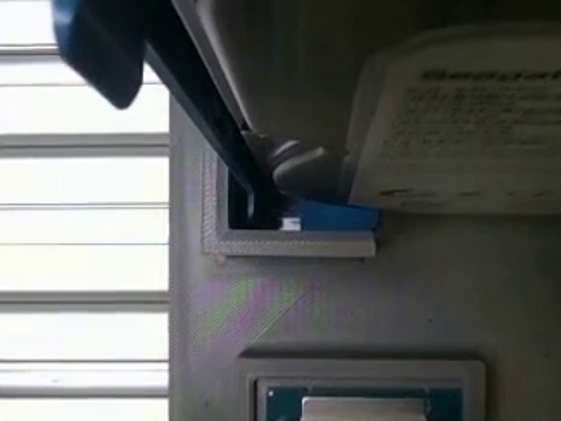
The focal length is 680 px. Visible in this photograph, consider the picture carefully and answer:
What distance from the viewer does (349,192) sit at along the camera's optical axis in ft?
0.401

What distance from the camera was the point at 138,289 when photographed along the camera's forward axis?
0.175m

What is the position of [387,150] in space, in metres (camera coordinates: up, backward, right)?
(0.007, -0.083, 0.013)

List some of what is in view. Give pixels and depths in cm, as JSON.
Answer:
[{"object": "grey holder", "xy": [468, 375], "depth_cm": 15.1}]

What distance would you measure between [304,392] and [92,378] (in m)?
0.058

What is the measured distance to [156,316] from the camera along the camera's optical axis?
0.174 meters

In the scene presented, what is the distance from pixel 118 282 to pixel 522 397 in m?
0.105

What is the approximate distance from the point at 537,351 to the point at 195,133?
99 millimetres

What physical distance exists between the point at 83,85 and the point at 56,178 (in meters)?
0.025

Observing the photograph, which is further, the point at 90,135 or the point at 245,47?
the point at 90,135

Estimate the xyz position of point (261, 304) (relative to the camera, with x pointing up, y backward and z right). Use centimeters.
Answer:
(-2.3, -16.5, -0.5)

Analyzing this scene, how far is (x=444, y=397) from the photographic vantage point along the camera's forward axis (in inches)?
5.95

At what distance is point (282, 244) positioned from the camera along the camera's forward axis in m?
0.128

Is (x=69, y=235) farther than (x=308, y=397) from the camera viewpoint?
Yes

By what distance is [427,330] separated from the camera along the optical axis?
0.531 feet

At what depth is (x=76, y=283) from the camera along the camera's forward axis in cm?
17.6

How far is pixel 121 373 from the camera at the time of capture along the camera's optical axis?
0.174 meters

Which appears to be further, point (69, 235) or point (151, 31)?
point (69, 235)
